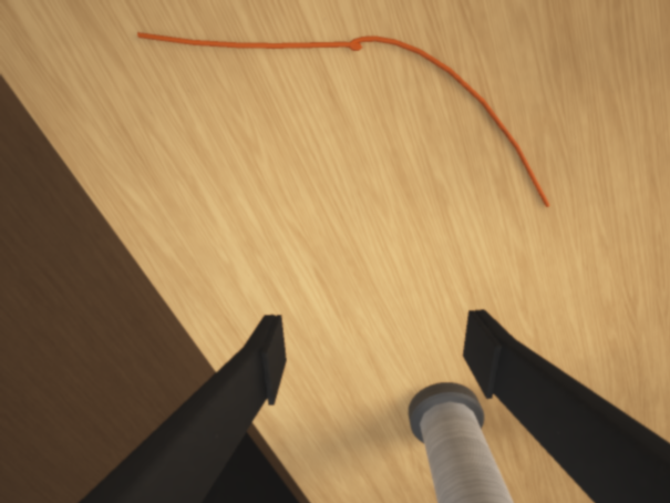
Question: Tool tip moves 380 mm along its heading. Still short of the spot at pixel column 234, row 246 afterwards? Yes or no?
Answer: No.

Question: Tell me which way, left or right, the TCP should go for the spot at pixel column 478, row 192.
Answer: right

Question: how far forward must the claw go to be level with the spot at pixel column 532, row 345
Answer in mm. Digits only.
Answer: 192

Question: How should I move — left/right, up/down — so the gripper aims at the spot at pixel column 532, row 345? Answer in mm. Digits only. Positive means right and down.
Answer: (+201, +144)

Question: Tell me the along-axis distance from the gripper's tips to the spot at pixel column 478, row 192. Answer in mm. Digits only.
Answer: 196

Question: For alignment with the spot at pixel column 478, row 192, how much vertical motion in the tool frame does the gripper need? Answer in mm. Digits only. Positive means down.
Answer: -29

